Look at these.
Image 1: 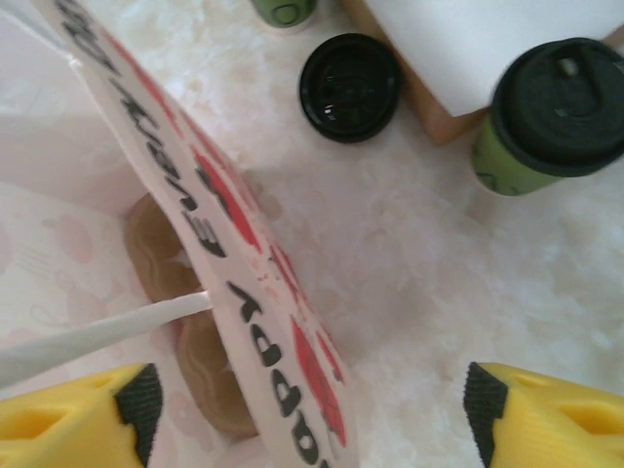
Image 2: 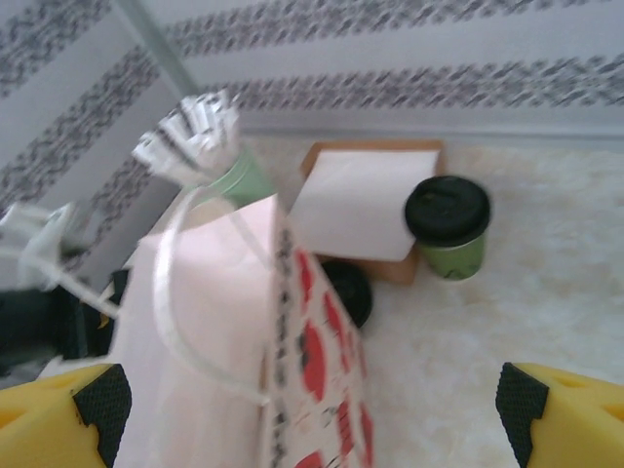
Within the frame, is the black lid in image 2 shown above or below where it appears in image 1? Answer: Below
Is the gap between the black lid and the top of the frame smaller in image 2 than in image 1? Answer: No
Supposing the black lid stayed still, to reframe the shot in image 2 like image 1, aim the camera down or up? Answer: Down
